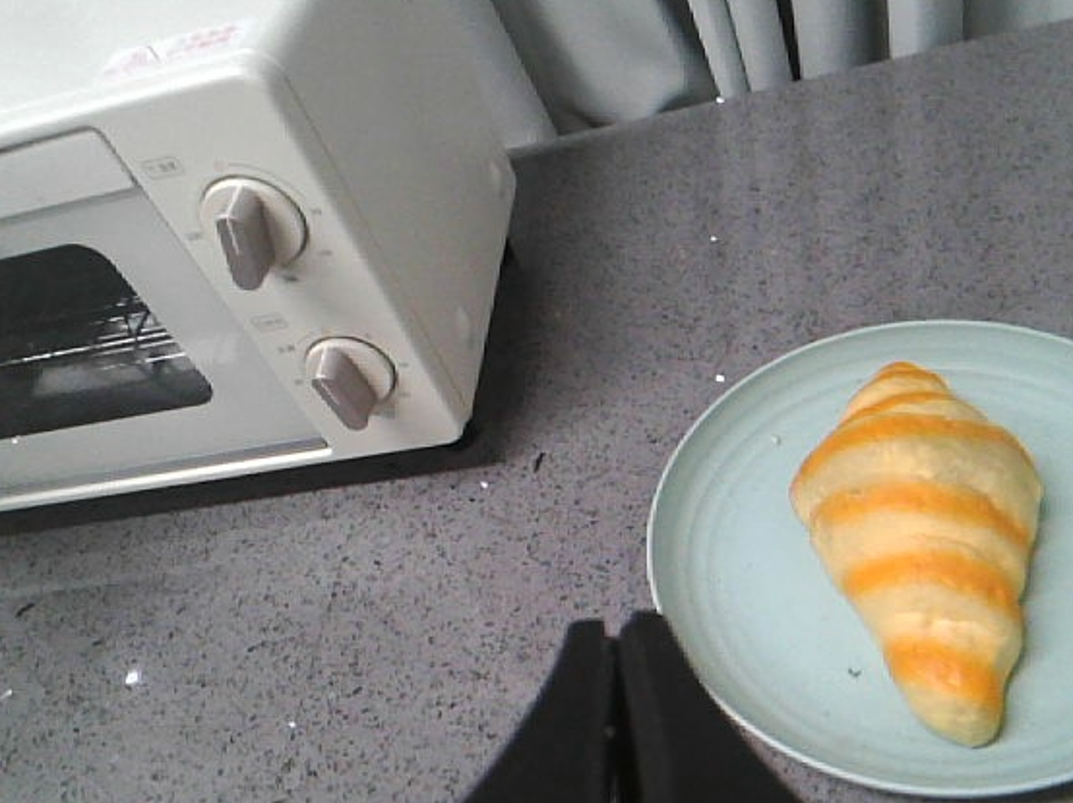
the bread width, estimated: 7.9 cm
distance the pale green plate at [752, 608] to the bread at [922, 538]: 7.3 cm
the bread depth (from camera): 30.9 cm
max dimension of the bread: 11.4 cm
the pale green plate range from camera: 35.3 cm
